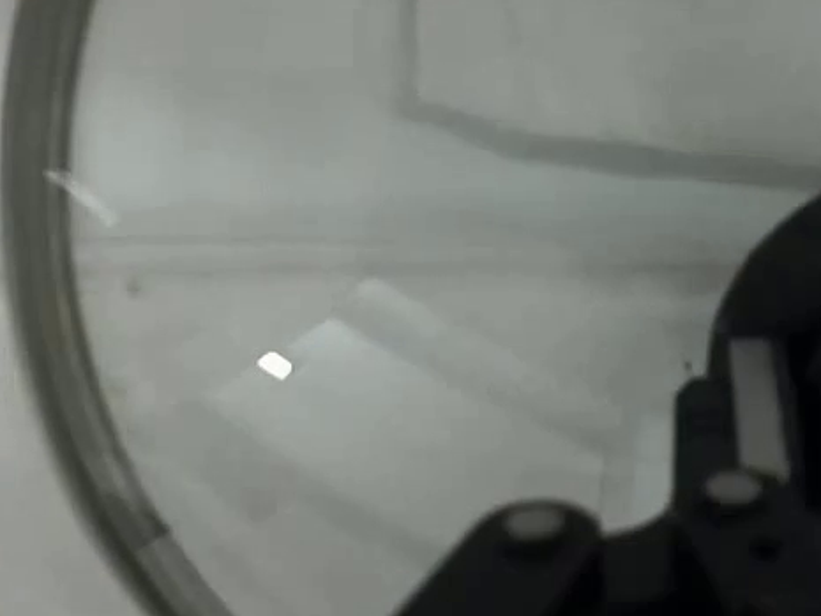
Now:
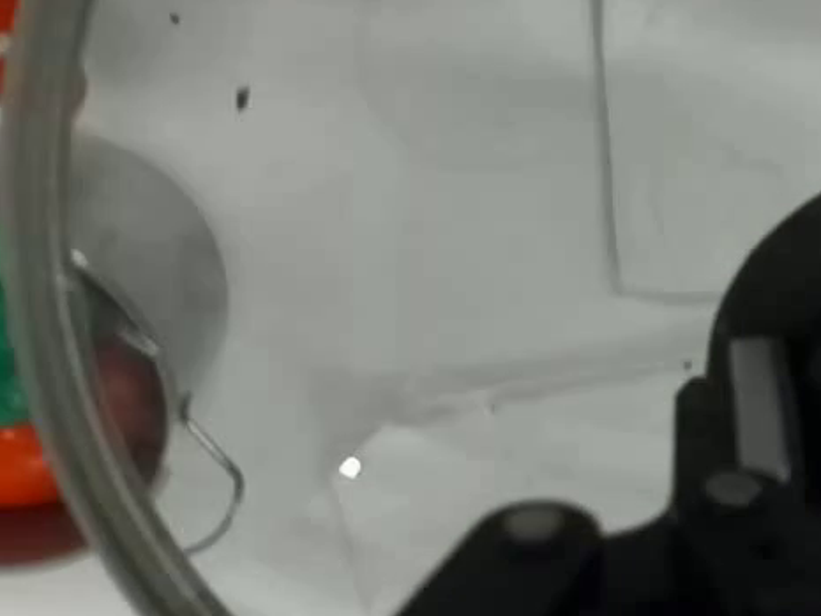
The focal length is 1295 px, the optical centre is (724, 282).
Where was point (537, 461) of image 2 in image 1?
[223, 353]
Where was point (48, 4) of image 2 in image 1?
moved
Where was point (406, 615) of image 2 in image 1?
on the gripper
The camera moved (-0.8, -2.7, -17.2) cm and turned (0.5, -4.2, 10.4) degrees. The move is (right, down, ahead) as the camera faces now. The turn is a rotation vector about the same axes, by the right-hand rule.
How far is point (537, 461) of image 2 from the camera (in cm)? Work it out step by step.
Match in image 1: (223, 353)
Lens distortion: small
With the camera's turn undone = (223, 353) rotated by (-0.5, 4.2, -10.4) degrees = (350, 441)
Shift in x = 350 − 537 = -187 px
Pixels from centre = 350 − 724 = -374 px
Depth = (focal length × move right − pixels from centre × move ahead) / shift = (1295 × (-0.8) − (-374) × (-17.2)) / (-187) = (-1036 − 6432.8) / (-187) = -7468.8 / (-187) = 39.9 cm
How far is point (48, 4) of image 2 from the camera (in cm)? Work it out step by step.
Match in image 1: it moved, so can't triangulate
Estimated depth ≈ 18.6 cm
